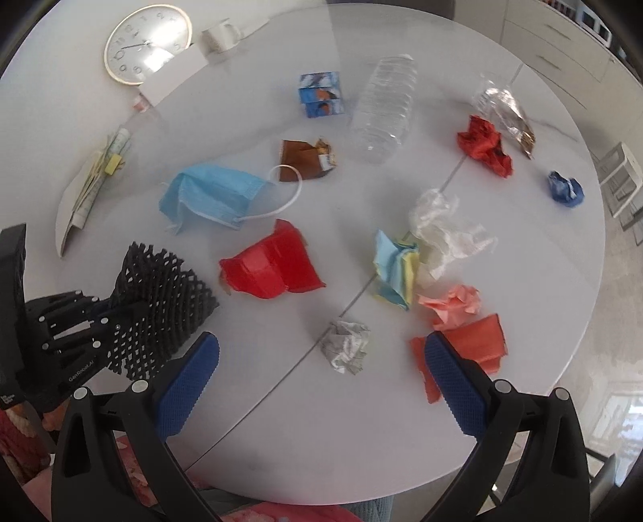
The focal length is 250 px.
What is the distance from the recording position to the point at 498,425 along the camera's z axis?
0.046m

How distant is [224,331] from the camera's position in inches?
8.81

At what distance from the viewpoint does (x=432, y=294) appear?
7.73 inches

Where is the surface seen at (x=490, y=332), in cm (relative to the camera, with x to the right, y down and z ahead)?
(13.9, 5.6, 16.2)

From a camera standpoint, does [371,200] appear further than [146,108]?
No

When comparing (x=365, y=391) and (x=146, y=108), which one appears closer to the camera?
(x=365, y=391)

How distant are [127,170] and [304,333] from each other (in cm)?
47.8

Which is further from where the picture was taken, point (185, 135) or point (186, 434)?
point (185, 135)

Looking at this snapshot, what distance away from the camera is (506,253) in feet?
0.625

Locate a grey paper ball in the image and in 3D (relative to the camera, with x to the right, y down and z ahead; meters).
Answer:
[347, 346], at (0.020, 0.061, 0.175)

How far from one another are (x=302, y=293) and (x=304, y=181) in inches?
4.71

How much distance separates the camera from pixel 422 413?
0.553ft

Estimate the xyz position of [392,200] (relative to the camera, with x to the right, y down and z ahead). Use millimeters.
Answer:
(70, -62, 229)

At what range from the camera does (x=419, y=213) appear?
191 mm

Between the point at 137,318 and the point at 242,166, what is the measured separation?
21.3 cm

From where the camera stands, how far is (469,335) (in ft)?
0.541

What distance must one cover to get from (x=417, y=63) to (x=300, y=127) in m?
0.258

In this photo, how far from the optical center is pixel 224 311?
23.0cm
